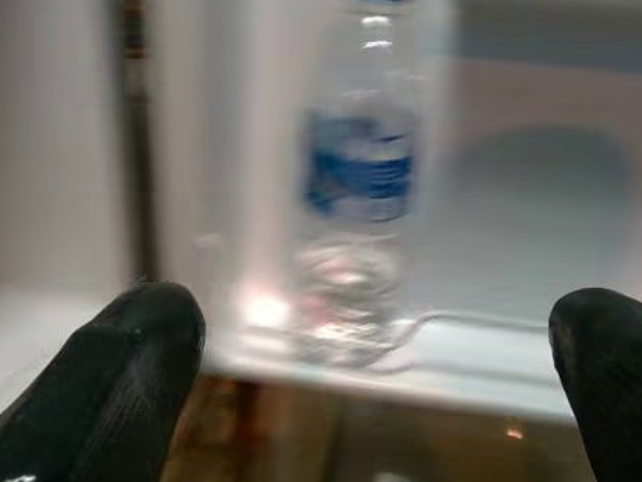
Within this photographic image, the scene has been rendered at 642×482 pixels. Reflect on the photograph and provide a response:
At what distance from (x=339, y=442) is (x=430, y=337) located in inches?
22.41

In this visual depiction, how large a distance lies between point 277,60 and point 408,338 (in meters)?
0.187

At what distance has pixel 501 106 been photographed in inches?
11.88

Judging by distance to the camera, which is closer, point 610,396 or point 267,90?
point 610,396

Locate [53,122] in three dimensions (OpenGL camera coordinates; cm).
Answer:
(-16.6, 7.3, -35.6)

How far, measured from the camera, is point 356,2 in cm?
29.1

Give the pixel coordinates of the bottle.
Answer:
(362, 176)

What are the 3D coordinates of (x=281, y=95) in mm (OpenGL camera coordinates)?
(-22, 79, -315)

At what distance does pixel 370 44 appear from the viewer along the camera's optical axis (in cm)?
29.6

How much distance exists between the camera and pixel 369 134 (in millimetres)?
307

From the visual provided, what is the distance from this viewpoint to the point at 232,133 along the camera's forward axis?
33.0 cm

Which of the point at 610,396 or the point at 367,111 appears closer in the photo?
the point at 610,396

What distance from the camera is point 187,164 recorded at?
0.337 metres

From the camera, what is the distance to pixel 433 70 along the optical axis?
0.973ft

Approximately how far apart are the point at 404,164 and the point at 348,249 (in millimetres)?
60

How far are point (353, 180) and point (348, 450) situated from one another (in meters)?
0.673

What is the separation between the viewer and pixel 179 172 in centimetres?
33.6
